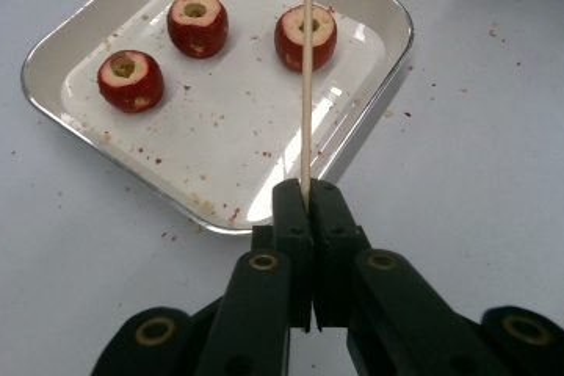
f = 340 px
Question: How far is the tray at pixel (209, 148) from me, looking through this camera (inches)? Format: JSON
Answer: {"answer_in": 6.3}

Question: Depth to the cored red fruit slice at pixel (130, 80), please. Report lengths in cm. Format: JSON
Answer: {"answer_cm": 15.1}

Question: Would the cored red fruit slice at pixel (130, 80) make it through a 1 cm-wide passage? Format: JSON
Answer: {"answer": false}

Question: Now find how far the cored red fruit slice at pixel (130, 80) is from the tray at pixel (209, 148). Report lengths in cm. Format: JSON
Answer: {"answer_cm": 4.5}

